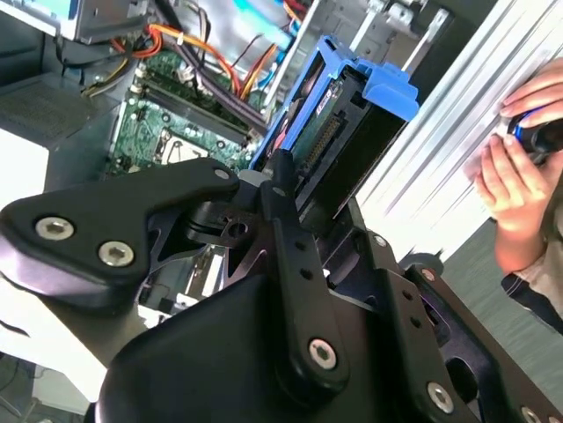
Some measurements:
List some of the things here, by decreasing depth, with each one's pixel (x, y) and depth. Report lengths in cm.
- green circuit board: [149, 135]; 44.6 cm
- black cable bundle: [60, 42]; 39.7 cm
- black cable bundle: [241, 109]; 35.2 cm
- orange cable: [254, 74]; 34.6 cm
- orange cable: [188, 39]; 30.6 cm
- green circuit board: [315, 137]; 13.5 cm

